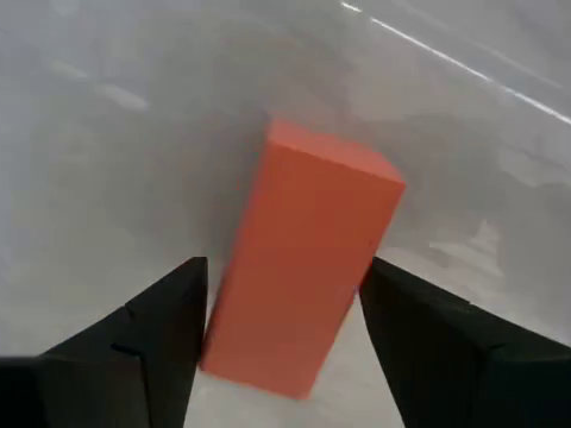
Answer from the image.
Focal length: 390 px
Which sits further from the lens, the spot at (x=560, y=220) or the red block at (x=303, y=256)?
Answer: The spot at (x=560, y=220) lies farther out.
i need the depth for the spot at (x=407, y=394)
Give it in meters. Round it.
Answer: Maybe 0.08 m.
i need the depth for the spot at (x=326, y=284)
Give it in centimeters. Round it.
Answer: Roughly 8 cm from the viewpoint.
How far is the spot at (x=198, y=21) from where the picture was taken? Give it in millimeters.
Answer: Estimated at 94 mm.
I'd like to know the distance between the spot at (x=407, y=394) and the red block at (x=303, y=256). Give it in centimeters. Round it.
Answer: About 4 cm.
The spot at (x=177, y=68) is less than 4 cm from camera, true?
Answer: Nope.
